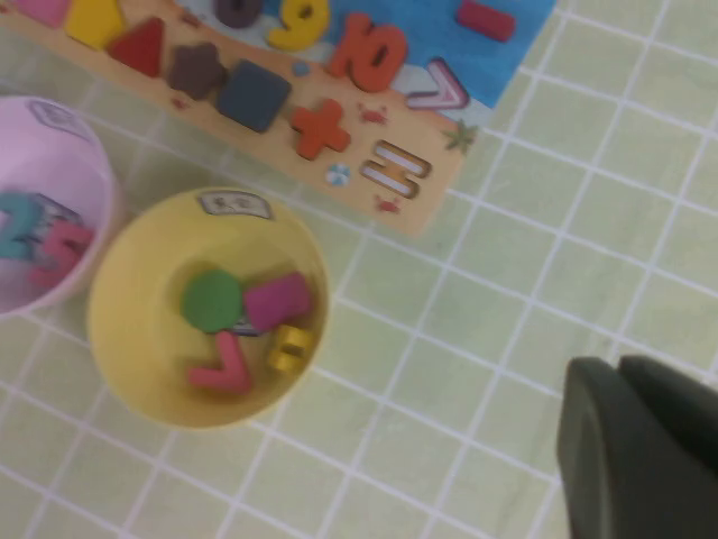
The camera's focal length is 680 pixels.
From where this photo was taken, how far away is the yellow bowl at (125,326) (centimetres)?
36.0
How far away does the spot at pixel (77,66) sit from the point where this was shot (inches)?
16.7
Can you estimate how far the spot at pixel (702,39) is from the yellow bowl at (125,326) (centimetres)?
35.6
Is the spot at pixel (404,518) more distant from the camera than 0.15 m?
yes
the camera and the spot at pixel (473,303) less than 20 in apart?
yes
